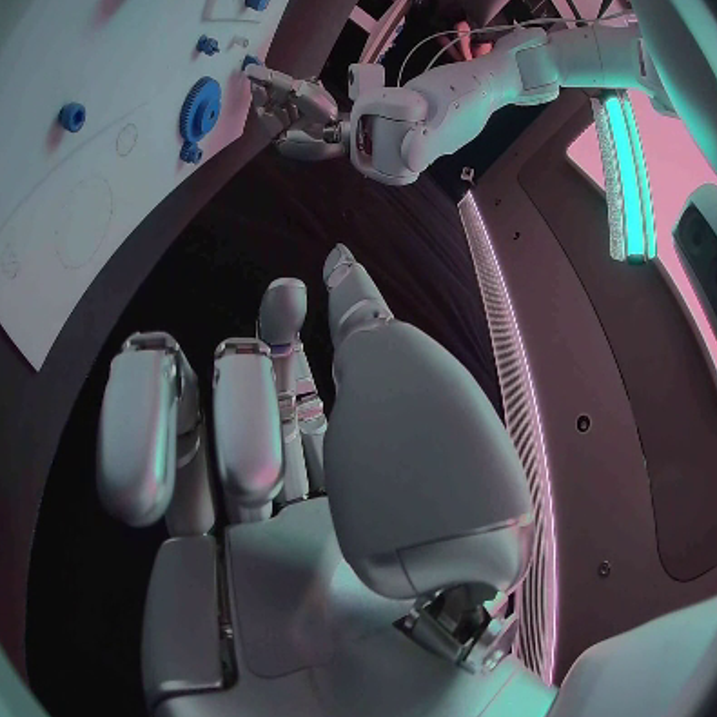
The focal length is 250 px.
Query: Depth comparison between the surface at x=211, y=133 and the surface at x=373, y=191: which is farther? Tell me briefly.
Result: That would be the surface at x=373, y=191.
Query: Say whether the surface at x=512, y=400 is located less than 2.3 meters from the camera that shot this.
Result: yes
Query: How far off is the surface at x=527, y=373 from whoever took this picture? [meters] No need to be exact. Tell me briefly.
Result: 1.3 meters, roughly.
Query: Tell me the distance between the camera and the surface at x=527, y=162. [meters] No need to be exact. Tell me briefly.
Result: I'd estimate 1.9 meters.
